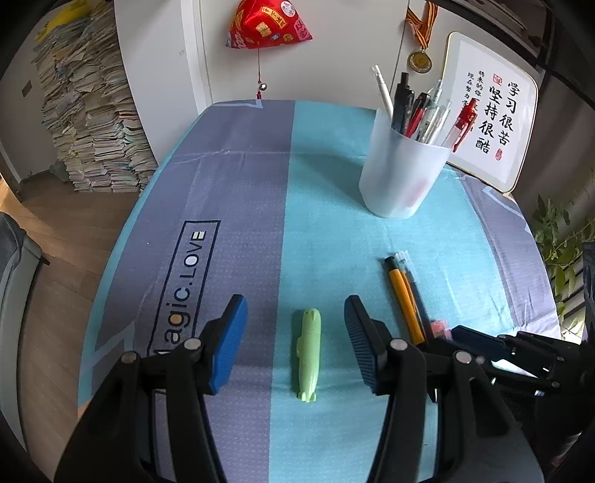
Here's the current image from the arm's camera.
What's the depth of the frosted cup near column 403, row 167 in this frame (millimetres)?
about 169 millimeters
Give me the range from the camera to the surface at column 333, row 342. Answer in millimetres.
about 156 millimeters
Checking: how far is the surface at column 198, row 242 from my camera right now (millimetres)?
about 197 millimeters
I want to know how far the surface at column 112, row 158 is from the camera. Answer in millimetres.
about 762 millimeters
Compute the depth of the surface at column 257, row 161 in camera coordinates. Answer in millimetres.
about 263 millimeters
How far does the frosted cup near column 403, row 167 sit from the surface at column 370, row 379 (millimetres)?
about 162 millimeters
